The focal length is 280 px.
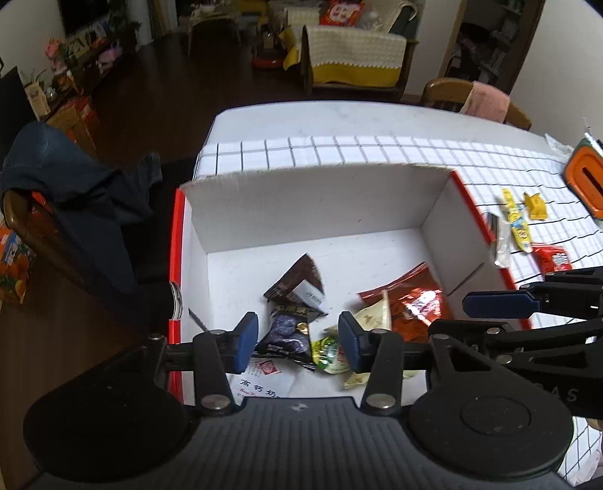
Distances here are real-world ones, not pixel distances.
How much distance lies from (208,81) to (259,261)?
90.11 inches

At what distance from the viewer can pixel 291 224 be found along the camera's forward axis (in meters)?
0.299

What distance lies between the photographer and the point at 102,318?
0.950 m

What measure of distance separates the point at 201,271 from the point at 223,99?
194.1 centimetres

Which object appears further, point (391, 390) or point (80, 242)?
point (80, 242)

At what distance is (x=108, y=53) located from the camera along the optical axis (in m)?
2.026

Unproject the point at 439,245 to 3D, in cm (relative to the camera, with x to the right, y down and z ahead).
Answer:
(16.7, -0.8, 31.0)

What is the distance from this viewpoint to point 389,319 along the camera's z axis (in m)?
0.232

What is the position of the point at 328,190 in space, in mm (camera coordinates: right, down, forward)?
(28, -59, 268)

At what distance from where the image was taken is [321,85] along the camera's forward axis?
173.3cm

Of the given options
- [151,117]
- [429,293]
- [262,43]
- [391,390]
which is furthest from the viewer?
[262,43]

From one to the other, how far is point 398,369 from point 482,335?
7.1 centimetres

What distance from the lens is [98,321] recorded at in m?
0.941

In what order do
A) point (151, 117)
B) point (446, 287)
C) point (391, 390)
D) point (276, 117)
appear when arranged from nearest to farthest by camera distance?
point (391, 390)
point (446, 287)
point (276, 117)
point (151, 117)

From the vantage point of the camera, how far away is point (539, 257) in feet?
1.119

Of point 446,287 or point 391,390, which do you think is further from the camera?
point 446,287

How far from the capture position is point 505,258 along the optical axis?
12.41 inches

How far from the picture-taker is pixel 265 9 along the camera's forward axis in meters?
2.929

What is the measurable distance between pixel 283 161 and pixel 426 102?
544mm

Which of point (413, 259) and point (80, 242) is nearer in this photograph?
point (413, 259)

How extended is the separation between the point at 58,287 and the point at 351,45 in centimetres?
219.0

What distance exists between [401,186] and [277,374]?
0.220 metres

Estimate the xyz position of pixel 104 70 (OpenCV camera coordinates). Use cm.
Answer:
(-210.0, -195.6, 203.0)
